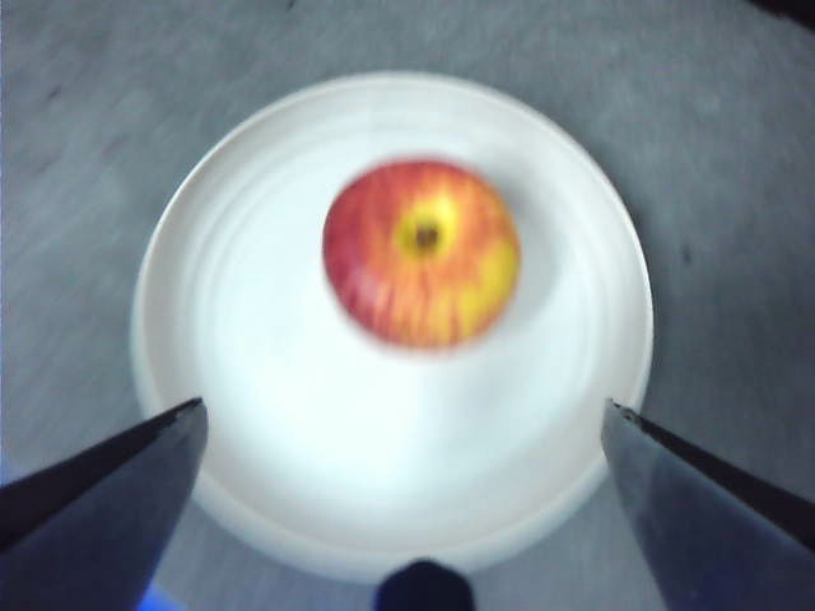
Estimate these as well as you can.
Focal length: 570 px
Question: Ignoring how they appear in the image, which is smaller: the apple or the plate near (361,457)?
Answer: the apple

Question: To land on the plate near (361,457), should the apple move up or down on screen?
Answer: down

